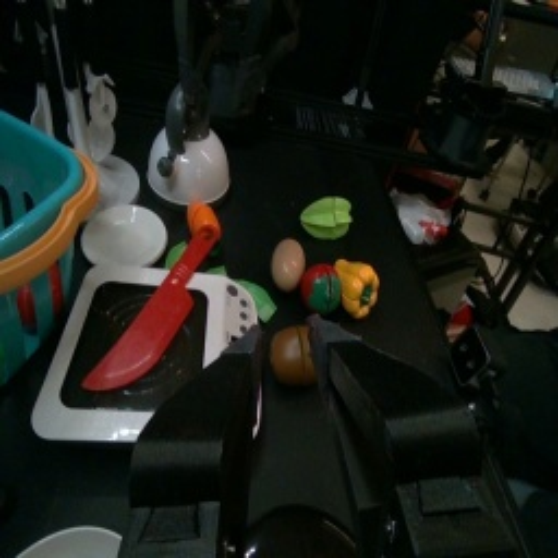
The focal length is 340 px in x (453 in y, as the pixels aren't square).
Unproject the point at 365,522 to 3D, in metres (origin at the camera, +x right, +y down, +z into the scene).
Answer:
(0.025, 0.053, 0.099)

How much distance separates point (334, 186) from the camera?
2.183ft

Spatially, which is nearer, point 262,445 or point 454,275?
point 262,445

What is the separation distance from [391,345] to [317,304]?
11.0 cm

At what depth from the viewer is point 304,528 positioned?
11.15 inches

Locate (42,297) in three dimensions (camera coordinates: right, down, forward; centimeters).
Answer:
(-21.2, 1.0, 30.3)

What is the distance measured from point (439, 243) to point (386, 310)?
641mm

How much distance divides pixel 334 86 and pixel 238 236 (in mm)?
630

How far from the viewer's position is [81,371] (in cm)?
29.9

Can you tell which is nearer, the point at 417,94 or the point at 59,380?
the point at 59,380

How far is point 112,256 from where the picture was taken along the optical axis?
0.43 metres

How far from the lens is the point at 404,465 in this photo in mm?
71

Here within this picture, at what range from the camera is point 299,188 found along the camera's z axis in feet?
2.08

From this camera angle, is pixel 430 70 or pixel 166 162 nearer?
pixel 166 162

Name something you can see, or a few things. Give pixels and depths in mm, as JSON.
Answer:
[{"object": "knife", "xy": [149, 332], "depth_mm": 332}, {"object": "kettle", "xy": [192, 153], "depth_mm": 501}, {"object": "yellow-red pepper", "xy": [343, 288], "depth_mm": 448}]

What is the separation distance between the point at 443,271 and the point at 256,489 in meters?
0.87

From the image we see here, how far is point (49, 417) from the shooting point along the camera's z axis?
270mm

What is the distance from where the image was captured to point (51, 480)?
0.905ft
